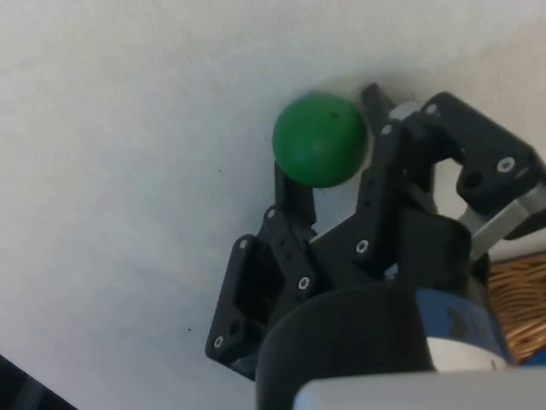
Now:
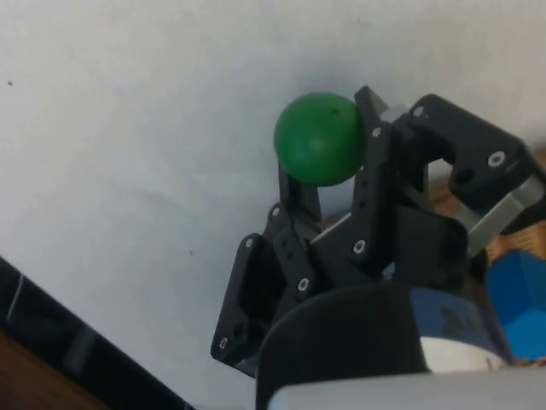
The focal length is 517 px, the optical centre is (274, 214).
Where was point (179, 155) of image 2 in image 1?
[186, 230]
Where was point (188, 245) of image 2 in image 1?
[187, 321]
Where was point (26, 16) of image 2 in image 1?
[10, 75]
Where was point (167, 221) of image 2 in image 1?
[164, 297]
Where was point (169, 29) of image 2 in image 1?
[188, 98]
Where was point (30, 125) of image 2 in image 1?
[8, 193]
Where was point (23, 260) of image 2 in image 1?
out of view
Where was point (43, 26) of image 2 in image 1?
[32, 88]
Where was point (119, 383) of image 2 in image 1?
out of view
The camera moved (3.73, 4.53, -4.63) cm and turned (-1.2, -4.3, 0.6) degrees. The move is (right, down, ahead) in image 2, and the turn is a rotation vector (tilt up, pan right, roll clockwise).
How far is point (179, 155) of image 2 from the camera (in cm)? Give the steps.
In image 1: (186, 230)
Lens distortion: small
Without the rotation = (186, 230) rotated by (1.2, 4.3, -0.6) degrees = (226, 220)
Shift in y = 220 - 155 = 65 px
Pixels from centre = 220 - 214 = 6 px
Depth = (focal length · move down - pixels from centre · move ahead) / shift = (517 · 4.53 - 6 · (-4.63)) / 65 = (2342.01 - (-27.78)) / 65 = 2369.79 / 65 = 36.5 cm
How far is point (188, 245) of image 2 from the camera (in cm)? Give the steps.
In image 1: (187, 321)
Lens distortion: small
Without the rotation = (187, 321) rotated by (1.2, 4.3, -0.6) degrees = (228, 309)
Shift in y = 309 - 245 = 64 px
Pixels from centre = 309 - 214 = 95 px
Depth = (focal length · move down - pixels from centre · move ahead) / shift = (517 · 4.53 - 95 · (-4.63)) / 64 = (2342.01 - (-439.85)) / 64 = 2781.86 / 64 = 43.5 cm
